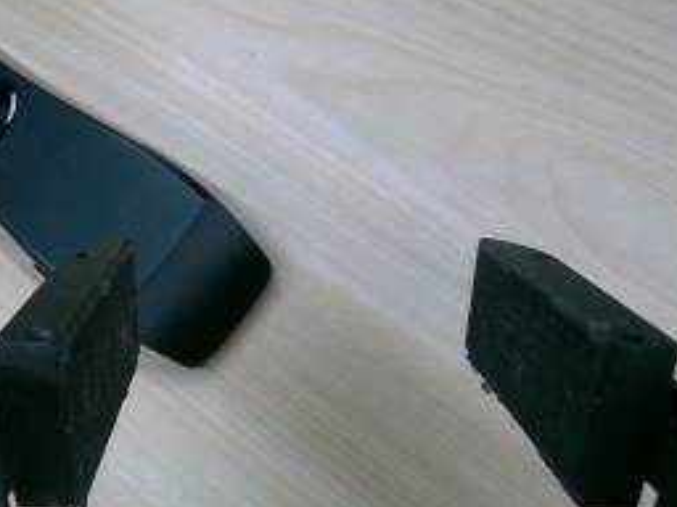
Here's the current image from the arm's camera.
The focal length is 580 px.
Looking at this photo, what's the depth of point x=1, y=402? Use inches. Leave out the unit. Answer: 2.5
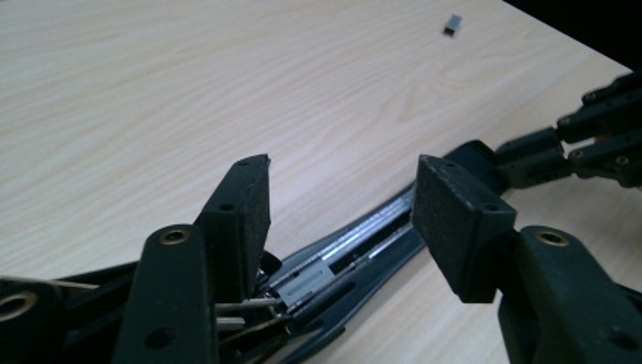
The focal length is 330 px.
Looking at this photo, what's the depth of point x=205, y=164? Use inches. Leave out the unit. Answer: 9.5
